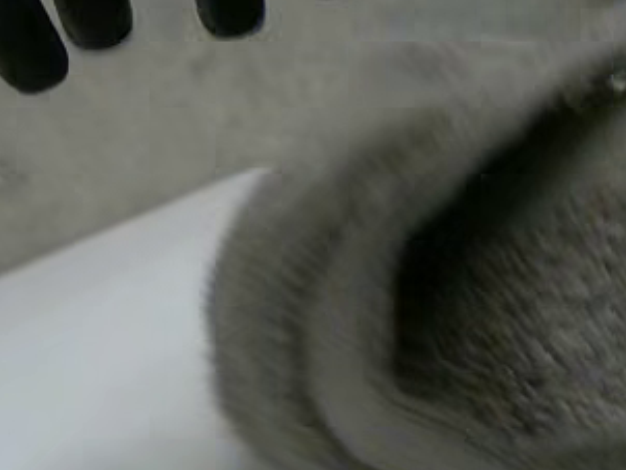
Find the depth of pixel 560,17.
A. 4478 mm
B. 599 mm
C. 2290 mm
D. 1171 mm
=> D. 1171 mm
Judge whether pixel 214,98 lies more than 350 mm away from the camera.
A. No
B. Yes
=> B. Yes
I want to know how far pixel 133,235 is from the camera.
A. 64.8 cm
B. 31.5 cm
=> A. 64.8 cm
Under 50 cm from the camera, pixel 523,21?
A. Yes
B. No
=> B. No
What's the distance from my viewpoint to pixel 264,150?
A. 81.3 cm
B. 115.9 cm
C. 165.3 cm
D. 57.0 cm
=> A. 81.3 cm
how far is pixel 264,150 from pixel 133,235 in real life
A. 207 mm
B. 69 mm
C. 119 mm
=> A. 207 mm
